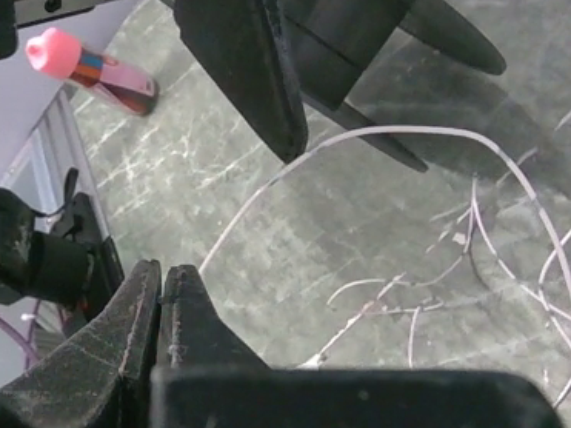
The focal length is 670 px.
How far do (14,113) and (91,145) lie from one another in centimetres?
16.5

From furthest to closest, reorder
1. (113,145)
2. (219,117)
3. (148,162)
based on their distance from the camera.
(113,145) > (148,162) > (219,117)

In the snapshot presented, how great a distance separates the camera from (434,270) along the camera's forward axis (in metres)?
0.398

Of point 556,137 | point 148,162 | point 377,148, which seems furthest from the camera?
point 148,162

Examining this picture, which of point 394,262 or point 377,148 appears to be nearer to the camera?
point 394,262

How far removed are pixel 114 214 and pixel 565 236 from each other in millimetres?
429

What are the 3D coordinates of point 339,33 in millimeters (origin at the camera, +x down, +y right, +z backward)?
(-89, 25, -334)

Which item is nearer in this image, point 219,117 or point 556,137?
point 556,137

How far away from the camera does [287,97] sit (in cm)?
18.7

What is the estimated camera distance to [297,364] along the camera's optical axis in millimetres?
444

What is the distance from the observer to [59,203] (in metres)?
0.729

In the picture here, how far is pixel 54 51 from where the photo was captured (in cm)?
58.1

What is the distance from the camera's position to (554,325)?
1.137ft

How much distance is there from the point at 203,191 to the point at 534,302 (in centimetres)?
29.3

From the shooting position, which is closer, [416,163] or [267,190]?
[416,163]

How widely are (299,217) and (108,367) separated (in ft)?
1.305

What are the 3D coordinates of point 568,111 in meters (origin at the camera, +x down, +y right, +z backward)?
(-0.055, 0.148, -0.374)

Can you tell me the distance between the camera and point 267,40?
0.184 m

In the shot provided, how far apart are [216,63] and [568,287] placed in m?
0.226

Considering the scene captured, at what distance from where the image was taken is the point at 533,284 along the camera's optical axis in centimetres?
35.9

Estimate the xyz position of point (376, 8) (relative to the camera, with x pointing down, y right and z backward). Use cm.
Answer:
(-10.1, 4.3, -33.3)

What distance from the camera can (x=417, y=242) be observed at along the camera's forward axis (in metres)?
0.412

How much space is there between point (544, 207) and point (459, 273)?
56 millimetres
